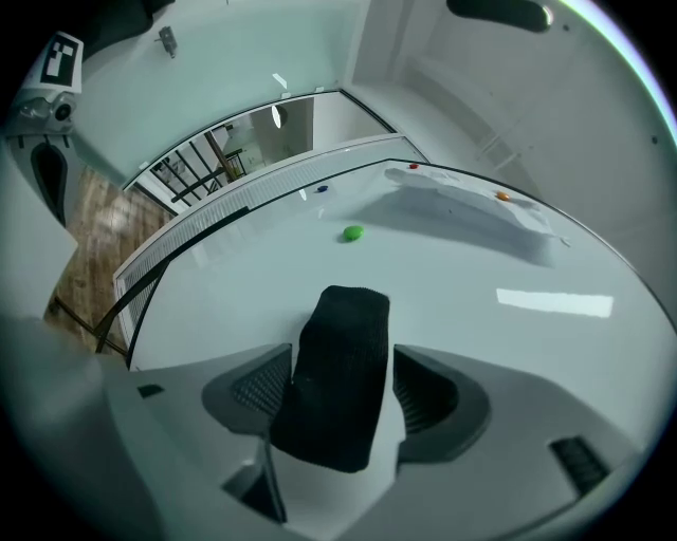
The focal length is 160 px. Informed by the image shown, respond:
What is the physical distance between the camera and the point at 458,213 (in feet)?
0.595

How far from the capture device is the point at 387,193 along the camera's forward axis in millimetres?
267

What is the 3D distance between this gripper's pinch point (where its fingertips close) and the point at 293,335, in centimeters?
3.2

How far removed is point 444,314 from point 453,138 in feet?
4.993

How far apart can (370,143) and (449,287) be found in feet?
3.543

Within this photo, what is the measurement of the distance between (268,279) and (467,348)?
0.636 ft

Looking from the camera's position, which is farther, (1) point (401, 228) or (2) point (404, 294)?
(1) point (401, 228)

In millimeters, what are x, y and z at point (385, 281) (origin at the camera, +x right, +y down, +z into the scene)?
(41, 11, 136)

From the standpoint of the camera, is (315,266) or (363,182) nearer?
(315,266)

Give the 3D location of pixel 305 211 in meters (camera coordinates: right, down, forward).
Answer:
(-0.065, -0.110, 0.290)

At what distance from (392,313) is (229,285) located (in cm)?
19.7

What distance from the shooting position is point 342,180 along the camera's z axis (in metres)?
0.389

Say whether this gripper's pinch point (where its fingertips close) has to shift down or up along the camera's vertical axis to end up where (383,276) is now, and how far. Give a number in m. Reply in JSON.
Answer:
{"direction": "up", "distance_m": 0.047}

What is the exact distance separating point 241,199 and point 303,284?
0.668 m

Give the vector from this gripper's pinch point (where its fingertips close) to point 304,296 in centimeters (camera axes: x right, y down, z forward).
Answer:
(-2.6, -2.8, 3.9)

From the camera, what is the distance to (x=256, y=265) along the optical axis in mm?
202

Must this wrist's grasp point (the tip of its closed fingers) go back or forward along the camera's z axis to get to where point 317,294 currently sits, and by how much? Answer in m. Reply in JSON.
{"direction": "forward", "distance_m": 0.038}

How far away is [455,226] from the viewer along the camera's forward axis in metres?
0.166

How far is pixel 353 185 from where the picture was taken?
0.337 m

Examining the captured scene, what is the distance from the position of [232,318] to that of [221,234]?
29.2cm

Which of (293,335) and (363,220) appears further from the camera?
(363,220)

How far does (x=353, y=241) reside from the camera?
7.44 inches

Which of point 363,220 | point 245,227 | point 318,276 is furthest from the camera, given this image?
point 245,227

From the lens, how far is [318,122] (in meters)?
1.057

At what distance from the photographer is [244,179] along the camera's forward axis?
0.625m

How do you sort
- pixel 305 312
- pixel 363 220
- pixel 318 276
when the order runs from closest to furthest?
pixel 305 312, pixel 318 276, pixel 363 220

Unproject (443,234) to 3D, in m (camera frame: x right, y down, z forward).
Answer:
(0.120, -0.041, 0.162)
